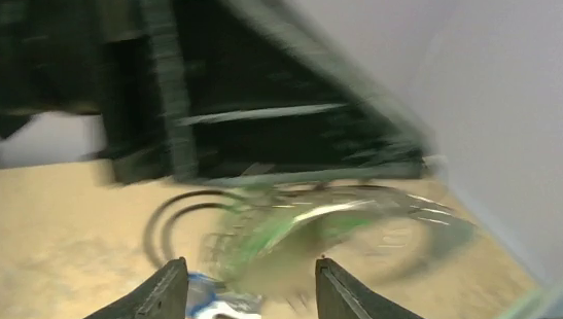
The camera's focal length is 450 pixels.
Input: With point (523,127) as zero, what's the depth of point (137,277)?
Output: -19.3 centimetres
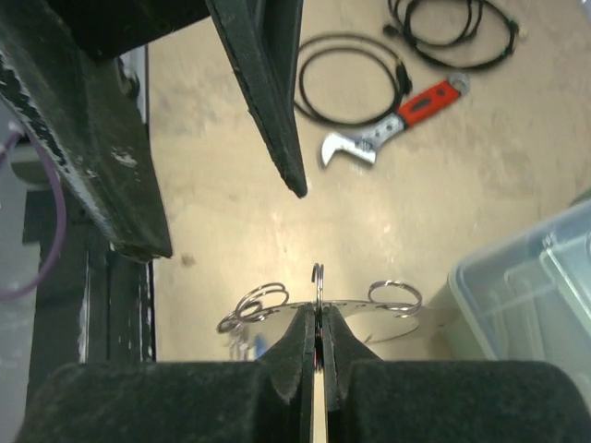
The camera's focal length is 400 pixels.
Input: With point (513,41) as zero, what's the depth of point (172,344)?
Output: -18.6 centimetres
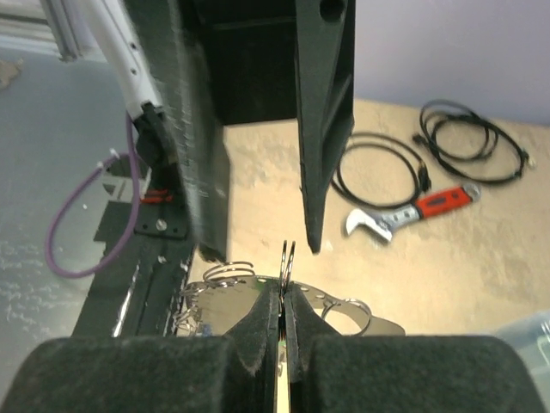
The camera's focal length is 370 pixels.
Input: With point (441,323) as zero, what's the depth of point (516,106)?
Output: 26.5 centimetres
